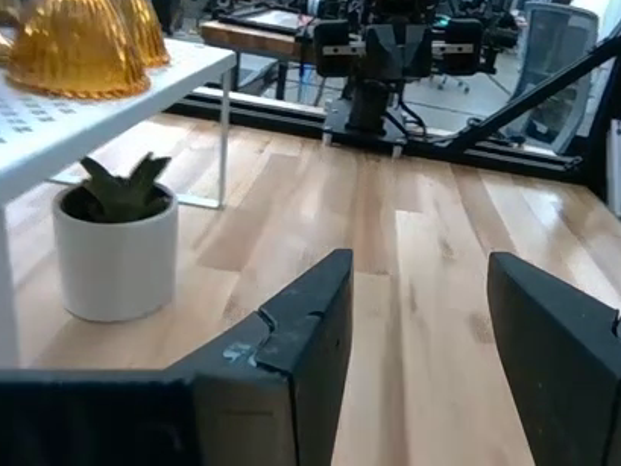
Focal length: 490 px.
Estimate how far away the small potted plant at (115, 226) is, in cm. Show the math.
Actual size ≈ 9.7 cm
Edges: (112, 174), (123, 318)
Apparent size = √((123 - 112)² + (318 - 174)²) = 144 px
Distance from the camera = focal length × actual size / apparent size = 490 × 9.7 / 144 = 33.0 cm
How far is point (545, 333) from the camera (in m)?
0.08
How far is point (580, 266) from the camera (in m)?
0.55
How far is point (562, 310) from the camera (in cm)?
7.6
